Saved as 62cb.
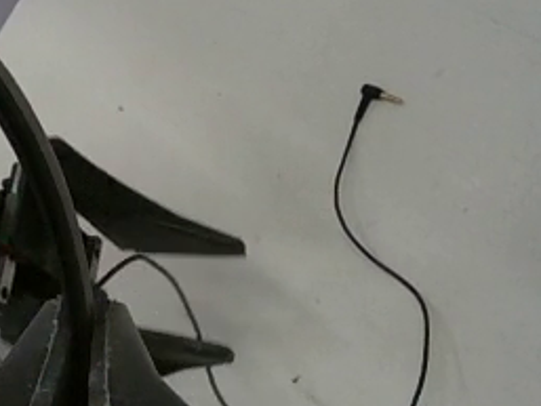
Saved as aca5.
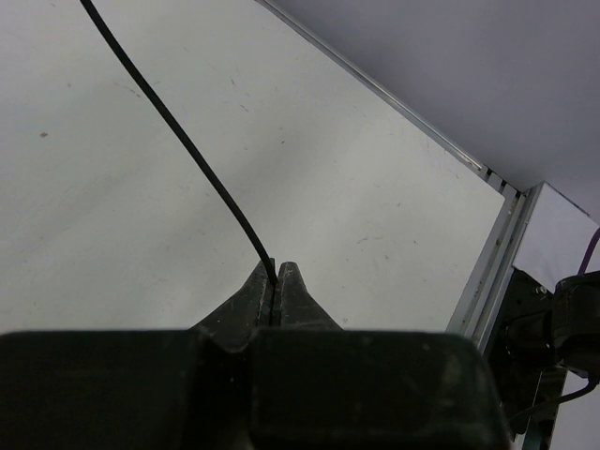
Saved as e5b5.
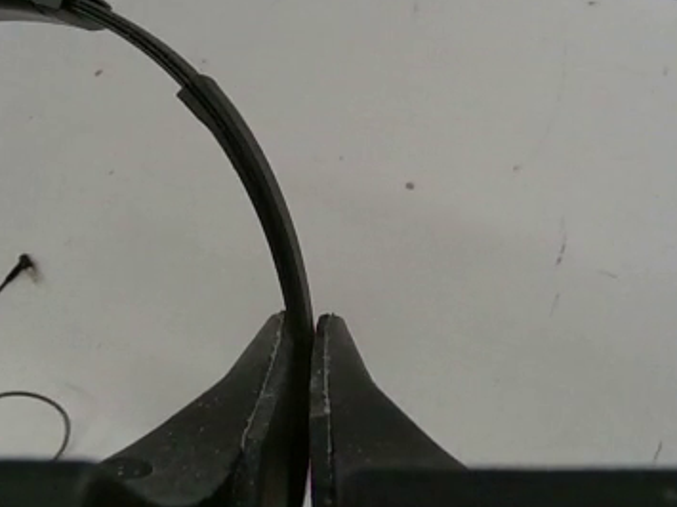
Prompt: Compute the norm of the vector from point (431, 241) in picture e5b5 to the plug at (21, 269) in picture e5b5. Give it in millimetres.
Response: Approx. 299 mm.

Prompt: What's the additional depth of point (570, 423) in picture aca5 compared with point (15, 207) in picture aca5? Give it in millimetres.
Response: Approx. 88 mm.

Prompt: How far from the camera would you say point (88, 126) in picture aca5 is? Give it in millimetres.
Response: Approx. 405 mm.

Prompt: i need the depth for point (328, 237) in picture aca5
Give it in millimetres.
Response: Approx. 438 mm.

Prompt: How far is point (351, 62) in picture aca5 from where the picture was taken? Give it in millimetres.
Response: Approx. 613 mm.

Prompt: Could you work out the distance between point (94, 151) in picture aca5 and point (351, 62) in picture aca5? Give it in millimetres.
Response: Approx. 427 mm.

